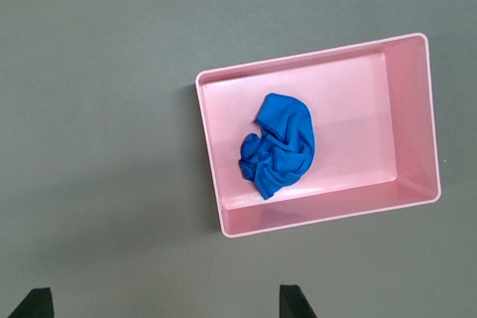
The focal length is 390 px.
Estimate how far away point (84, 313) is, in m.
0.684
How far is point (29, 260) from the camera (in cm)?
66.9
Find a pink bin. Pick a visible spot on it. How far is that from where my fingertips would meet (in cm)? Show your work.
Where the fingertips would meet: at (166, 293), depth ≈ 16.4 cm
Pink bin: at (366, 92), depth ≈ 62.2 cm
Ahead = object depth - fingertip depth = 62.2 - 16.4 = 45.8 cm
Right of the fingertips ≈ 29.5 cm
Down from the fingertips ≈ -15.8 cm
Total distance = √(ahead² + right² + down²) = √(45.8² + 29.5² + (-15.8)²) = 56.7 cm
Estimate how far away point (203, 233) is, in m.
0.660
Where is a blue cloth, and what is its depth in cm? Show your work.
Position in the image: (276, 159)
Edges: (258, 190), (302, 103)
Span in the image = √((302 - 258)² + (190 - 103)²) = 97 px
Real span ≈ 15.6 cm
Distance = focal length × real span / span in the image = 390 × 15.6 / 97 = 62.7 cm
